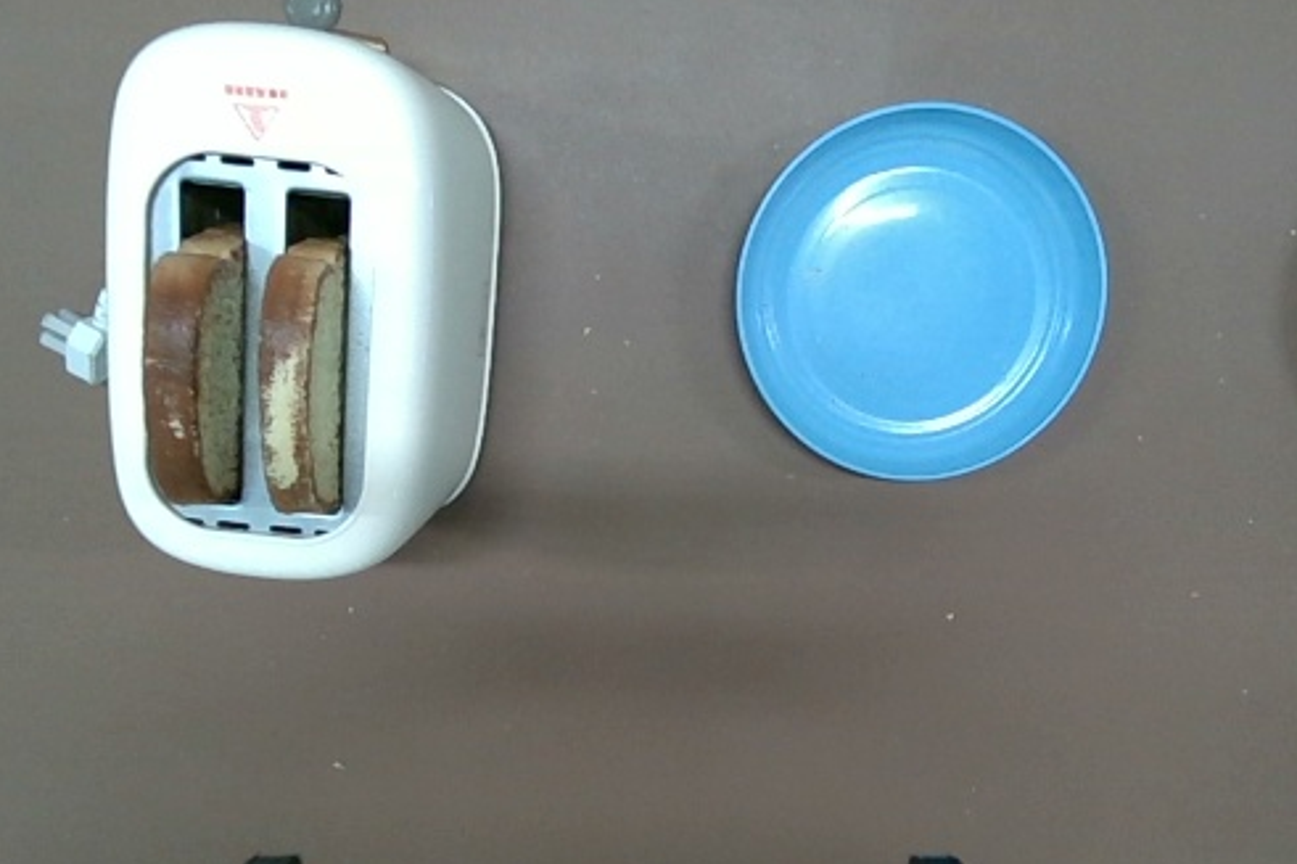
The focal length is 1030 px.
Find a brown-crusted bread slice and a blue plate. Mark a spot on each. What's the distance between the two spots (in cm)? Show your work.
Brown-crusted bread slice: pixel (194, 318), depth ≈ 36.6 cm
Blue plate: pixel (920, 281), depth ≈ 55.4 cm
Gap across the image ≈ 31.0 cm
Depth gap = 55.4 − 36.6 = 18.8 cm
Distance = √(gap across the image² + depth gap²) = √(31.0² + 18.8²) = 36.3 cm
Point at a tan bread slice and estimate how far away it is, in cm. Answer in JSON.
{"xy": [305, 307], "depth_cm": 36.4}
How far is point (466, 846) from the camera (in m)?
0.632
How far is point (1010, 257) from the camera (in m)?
0.551
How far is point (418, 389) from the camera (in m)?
0.419
